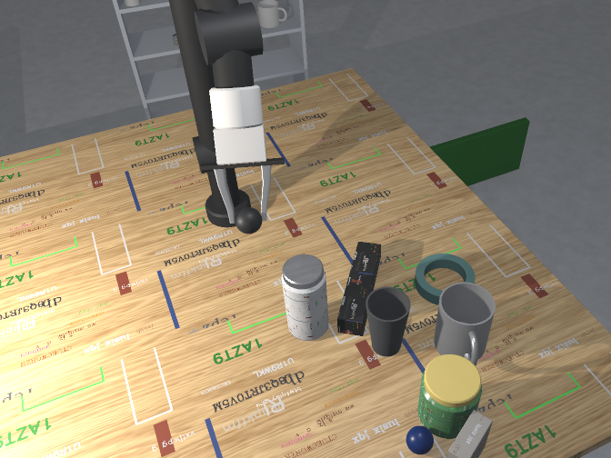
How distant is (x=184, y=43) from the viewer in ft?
3.10

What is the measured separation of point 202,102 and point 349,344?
0.48m

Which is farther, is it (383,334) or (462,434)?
(383,334)

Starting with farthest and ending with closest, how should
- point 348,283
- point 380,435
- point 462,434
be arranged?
point 348,283
point 380,435
point 462,434

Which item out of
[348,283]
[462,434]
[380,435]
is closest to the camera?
[462,434]

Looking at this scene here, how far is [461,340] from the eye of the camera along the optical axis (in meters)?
0.92

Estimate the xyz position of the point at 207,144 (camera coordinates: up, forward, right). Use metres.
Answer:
(0.155, 1.105, -0.178)

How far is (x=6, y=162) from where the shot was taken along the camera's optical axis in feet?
4.74

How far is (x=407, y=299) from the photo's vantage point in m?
0.93

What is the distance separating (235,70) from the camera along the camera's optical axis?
804 millimetres

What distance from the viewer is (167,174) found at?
137.3 centimetres

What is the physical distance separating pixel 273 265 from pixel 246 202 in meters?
0.16

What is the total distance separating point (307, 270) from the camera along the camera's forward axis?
93.2 cm

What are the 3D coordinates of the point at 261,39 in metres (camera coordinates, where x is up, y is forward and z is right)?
(0.251, 0.797, -0.058)

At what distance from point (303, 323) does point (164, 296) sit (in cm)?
28.9

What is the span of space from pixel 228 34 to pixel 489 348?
637 millimetres

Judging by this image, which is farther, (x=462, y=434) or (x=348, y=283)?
(x=348, y=283)

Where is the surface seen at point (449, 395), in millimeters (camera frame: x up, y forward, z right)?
(-229, 809, 197)

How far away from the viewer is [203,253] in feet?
3.89

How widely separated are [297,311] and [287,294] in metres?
0.04

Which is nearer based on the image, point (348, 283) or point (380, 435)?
point (380, 435)

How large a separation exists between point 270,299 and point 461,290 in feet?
1.12

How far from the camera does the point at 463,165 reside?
8.074 feet
